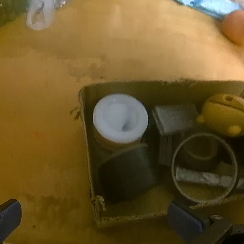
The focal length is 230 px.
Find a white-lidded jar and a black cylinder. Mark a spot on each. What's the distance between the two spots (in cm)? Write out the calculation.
White-lidded jar: pixel (119, 121), depth ≈ 21.6 cm
Black cylinder: pixel (127, 178), depth ≈ 20.8 cm
Difference across the image ≈ 5.4 cm
Depth difference = 21.6 - 20.8 = 0.8 cm
Straight-line distance = sqrt(difference across the image^2 + depth difference^2) = sqrt(5.4^2 + 0.8^2) = 5.5 cm
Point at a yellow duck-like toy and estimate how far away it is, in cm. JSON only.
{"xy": [228, 113], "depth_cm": 21.6}
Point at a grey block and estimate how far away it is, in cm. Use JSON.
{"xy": [174, 118], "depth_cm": 24.1}
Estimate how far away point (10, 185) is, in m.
0.252
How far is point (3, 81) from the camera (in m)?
0.313
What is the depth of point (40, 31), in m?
0.360
